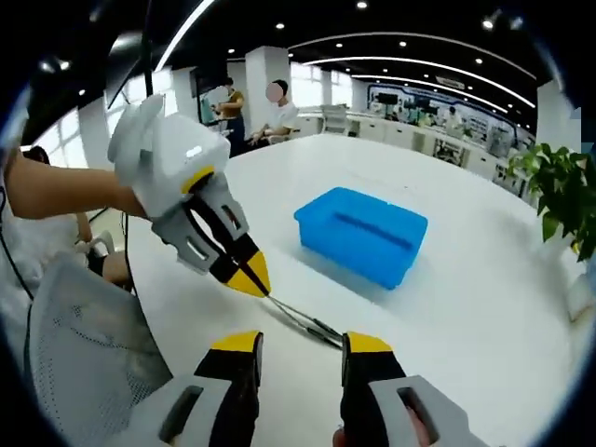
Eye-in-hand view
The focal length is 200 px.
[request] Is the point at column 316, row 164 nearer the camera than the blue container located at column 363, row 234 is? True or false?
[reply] False
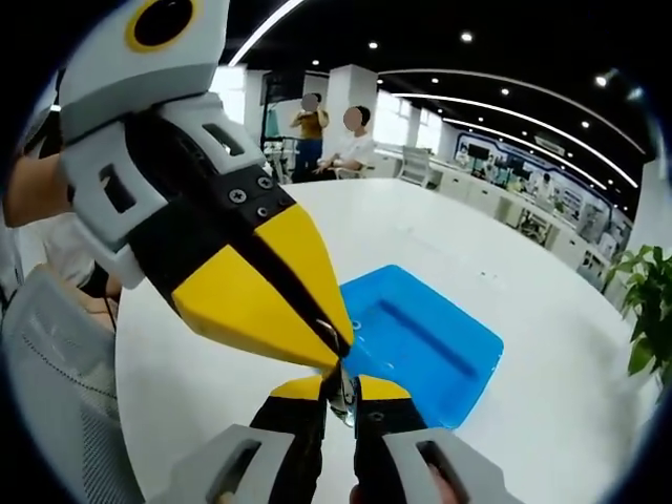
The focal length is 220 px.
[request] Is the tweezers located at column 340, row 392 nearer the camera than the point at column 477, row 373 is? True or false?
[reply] True
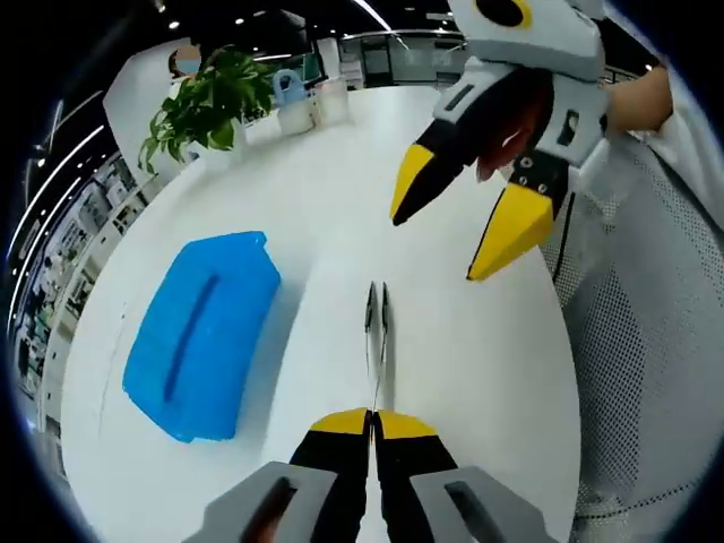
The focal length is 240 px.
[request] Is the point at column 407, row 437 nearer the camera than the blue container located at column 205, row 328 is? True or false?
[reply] True
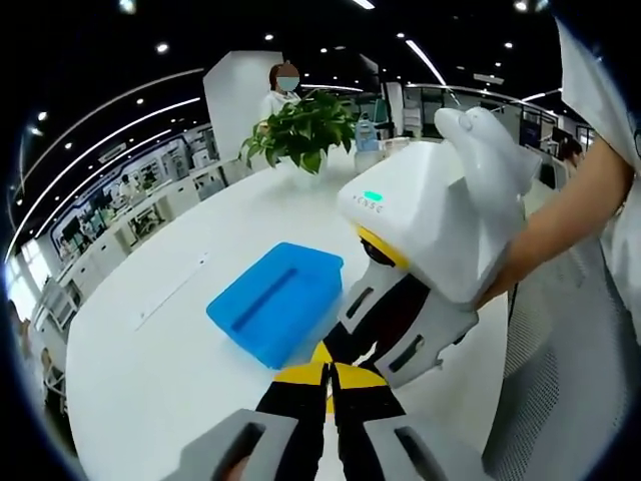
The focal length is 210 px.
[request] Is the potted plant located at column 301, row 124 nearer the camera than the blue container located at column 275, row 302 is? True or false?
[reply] False
